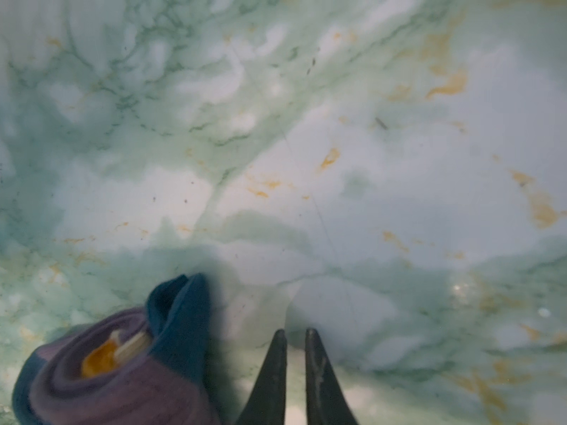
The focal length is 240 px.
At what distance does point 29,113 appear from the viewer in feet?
0.429

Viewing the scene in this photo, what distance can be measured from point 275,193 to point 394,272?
0.050 meters

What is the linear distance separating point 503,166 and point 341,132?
0.152ft

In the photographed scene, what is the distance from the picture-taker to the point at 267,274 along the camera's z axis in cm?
9.9

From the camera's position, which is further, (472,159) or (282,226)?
(282,226)

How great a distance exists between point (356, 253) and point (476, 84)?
2.29 inches

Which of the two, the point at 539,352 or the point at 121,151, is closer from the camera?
the point at 539,352

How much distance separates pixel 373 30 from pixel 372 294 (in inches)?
3.17

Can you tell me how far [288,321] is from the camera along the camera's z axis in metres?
0.100

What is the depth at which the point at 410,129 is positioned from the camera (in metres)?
0.070

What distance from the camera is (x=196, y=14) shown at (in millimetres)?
87

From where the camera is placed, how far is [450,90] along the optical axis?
6.5 centimetres

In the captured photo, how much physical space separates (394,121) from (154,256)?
0.387 ft

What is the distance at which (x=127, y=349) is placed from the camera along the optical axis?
0.093m

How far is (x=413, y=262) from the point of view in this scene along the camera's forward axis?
0.078 m

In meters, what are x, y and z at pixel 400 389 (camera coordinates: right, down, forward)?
(0.044, 0.062, 0.088)

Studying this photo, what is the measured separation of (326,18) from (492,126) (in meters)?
0.057

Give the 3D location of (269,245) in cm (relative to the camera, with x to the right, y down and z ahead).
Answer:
(-0.5, 1.2, 9.6)

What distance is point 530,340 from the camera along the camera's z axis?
0.070 metres

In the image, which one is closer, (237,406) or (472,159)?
(472,159)

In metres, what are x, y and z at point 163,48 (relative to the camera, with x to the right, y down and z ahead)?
(-0.047, -0.061, 0.095)

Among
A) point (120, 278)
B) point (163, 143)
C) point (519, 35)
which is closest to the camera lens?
point (519, 35)

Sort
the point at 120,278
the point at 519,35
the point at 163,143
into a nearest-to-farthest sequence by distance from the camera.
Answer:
the point at 519,35, the point at 163,143, the point at 120,278
